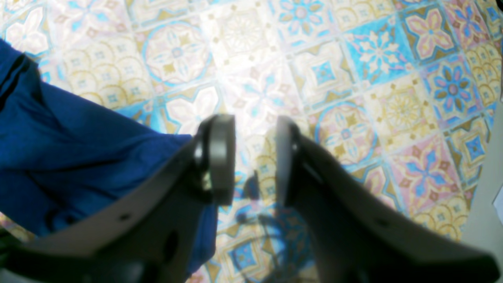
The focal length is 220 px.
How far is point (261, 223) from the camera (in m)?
0.273
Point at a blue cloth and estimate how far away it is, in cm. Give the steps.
Pixel: (81, 154)
Endpoints: (25, 227), (89, 101)
Apparent size = √((89 − 25)² + (227 − 101)²) = 141 px
Actual size ≈ 15.6 cm
Depth = focal length × actual size / apparent size = 220 × 15.6 / 141 = 24.3 cm
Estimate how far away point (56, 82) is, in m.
0.260
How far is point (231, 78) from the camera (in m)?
0.286
